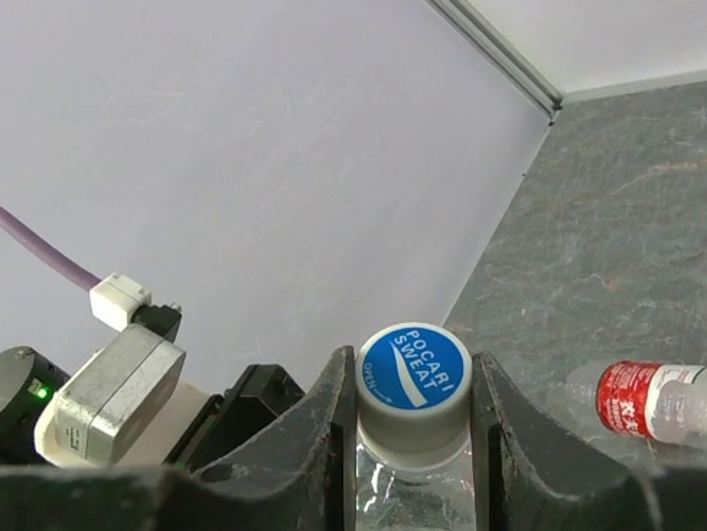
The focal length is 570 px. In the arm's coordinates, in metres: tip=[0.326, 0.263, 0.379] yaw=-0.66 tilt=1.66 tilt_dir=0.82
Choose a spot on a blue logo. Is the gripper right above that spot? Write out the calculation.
Blue logo: pixel (414, 367)
Where the gripper would land: (418, 364)
Gap right in the image ≈ 0.007 m
Gap up in the image ≈ -0.009 m
Image right, in the arm's axes = (cos(yaw), sin(yaw)) = (cos(-0.66), sin(-0.66)) = (0.790, -0.613)
Image up, in the arm's axes = (-sin(yaw), cos(yaw)) = (0.613, 0.790)
Move = gap right · image right + gap up · image up = 0.007 · (0.790, -0.613) + (-0.009) · (0.613, 0.790) = (0.000, -0.011) m
Target = tip + move = (0.326, 0.263) + (0.000, -0.011) = (0.326, 0.252) m
Length of the move = √(0.000² + (-0.011)²) = 0.011 m
Lined up (within 0.02 m)? 0.011 < 0.02, so yes
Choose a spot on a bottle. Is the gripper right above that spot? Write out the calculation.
Bottle: pixel (706, 407)
Where the gripper would land: (418, 364)
Gap right in the image ≈ -0.026 m (as if seen from straight overhead; perspective puts the point's pixel right of the landing spot)
Gap up in the image ≈ 0.143 m (as if seen from straight overhead; perspective puts the point's pixel below the landing spot)
Image right, in the arm's axes = (cos(yaw), sin(yaw)) = (cos(-0.66), sin(-0.66)) = (0.790, -0.613)
Image up, in the arm's axes = (-sin(yaw), cos(yaw)) = (0.613, 0.790)
Move = gap right · image right + gap up · image up = -0.026 · (0.790, -0.613) + 0.143 · (0.613, 0.790) = (0.067, 0.129) m
Target = tip + move = (0.326, 0.263) + (0.067, 0.129) = (0.393, 0.392) m
Length of the move = √(0.067² + 0.129²) = 0.145 m
Lined up (within 0.02 m)? 0.145 ≥ 0.02, so no
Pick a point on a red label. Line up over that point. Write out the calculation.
Red label: pixel (622, 393)
Where the gripper would land: (418, 364)
Gap right in the image ≈ -0.080 m (as if seen from straight overhead; perspective puts the point's pixel right of the landing spot)
Gap up in the image ≈ 0.183 m (as if seen from straight overhead; perspective puts the point's pixel below the landing spot)
Image right, in the arm's axes = (cos(yaw), sin(yaw)) = (cos(-0.66), sin(-0.66)) = (0.790, -0.613)
Image up, in the arm's axes = (-sin(yaw), cos(yaw)) = (0.613, 0.790)
Move = gap right · image right + gap up · image up = -0.080 · (0.790, -0.613) + 0.183 · (0.613, 0.790) = (0.049, 0.194) m
Target = tip + move = (0.326, 0.263) + (0.049, 0.194) = (0.375, 0.457) m
Length of the move = √(0.049² + 0.194²) = 0.200 m
Lined up before the move (within 0.02 m)? 0.200 ≥ 0.02, so no
